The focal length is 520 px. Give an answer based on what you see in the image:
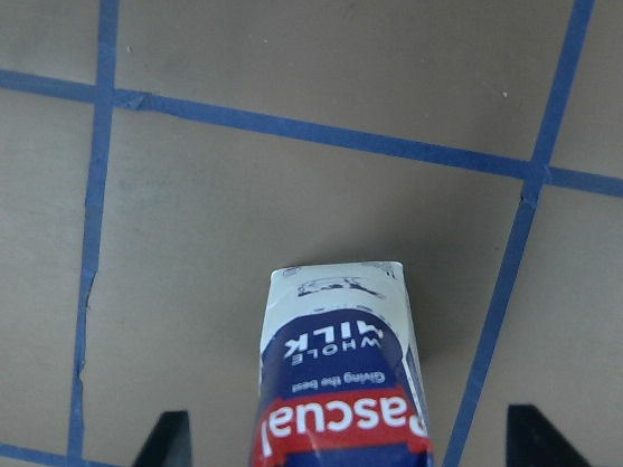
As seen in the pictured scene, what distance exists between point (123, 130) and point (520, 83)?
21.2 centimetres

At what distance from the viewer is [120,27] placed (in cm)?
26.7

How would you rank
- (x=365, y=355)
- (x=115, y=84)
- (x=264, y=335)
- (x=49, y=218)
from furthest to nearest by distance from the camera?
1. (x=49, y=218)
2. (x=115, y=84)
3. (x=264, y=335)
4. (x=365, y=355)

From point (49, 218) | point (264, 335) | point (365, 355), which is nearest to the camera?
point (365, 355)

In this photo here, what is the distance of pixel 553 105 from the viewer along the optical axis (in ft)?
0.88

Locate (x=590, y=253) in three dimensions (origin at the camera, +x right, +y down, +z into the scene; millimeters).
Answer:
(155, 11, 287)

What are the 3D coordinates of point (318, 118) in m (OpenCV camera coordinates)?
(0.004, -0.061, 0.275)

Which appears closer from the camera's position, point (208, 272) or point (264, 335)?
point (264, 335)

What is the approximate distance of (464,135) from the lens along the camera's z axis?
27.4cm

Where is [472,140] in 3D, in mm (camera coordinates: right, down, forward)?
(85, -50, 274)

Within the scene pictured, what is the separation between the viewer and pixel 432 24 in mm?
260

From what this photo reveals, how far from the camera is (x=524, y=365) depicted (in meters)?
0.31

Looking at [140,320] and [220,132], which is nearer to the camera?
[220,132]

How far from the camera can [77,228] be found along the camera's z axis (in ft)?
0.97

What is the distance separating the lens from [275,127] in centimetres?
27.7

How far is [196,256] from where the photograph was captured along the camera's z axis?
0.30 m

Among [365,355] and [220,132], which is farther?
[220,132]

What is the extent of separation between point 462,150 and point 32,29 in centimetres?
23.6

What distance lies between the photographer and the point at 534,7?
0.840 feet

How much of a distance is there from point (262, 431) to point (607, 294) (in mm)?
236

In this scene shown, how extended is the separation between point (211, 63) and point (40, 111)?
99mm

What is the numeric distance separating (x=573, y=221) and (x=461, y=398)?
0.401 ft

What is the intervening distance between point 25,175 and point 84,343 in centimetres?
10.5
